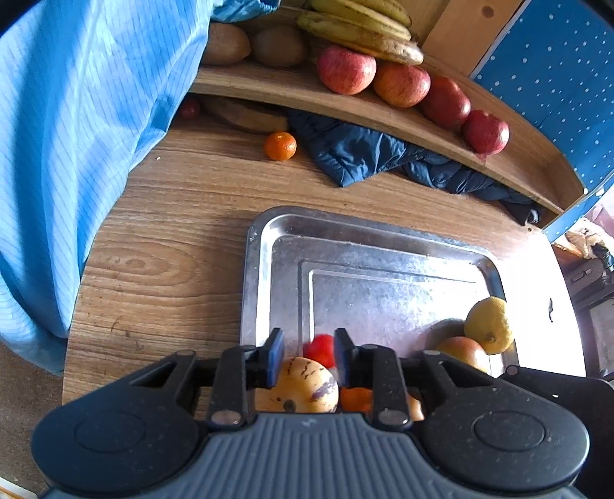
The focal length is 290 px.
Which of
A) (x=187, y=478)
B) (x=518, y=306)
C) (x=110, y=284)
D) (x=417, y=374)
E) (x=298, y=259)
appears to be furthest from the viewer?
(x=518, y=306)

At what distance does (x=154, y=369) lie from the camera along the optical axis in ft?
0.244

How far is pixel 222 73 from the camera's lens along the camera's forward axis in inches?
9.20

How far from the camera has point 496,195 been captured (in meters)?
0.388

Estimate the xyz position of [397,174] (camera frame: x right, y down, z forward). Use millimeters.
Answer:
(120, -121, 357)

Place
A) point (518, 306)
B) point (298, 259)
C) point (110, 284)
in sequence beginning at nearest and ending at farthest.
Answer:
point (110, 284)
point (298, 259)
point (518, 306)

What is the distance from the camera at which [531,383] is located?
0.115 meters

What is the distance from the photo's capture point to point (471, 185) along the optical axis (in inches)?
14.21

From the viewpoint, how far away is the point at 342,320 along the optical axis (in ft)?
0.735

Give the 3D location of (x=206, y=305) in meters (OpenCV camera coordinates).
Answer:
(-0.079, 0.032, 0.203)

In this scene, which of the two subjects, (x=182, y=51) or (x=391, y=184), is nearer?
(x=182, y=51)

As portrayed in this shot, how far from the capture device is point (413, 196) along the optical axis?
0.342 metres

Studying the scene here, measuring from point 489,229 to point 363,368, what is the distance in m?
0.379

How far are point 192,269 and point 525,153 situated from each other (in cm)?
57.8

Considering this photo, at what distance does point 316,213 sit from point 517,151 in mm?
432

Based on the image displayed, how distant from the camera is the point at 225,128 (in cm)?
30.5

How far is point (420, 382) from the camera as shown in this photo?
85mm

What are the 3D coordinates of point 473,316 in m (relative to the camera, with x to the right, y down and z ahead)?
(0.153, 0.050, 0.228)

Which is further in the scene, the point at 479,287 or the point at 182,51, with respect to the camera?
the point at 479,287

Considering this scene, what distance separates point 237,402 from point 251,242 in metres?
0.169

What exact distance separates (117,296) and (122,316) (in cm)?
1.7

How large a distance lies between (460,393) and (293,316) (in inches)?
6.38

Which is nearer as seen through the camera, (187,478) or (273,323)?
(187,478)
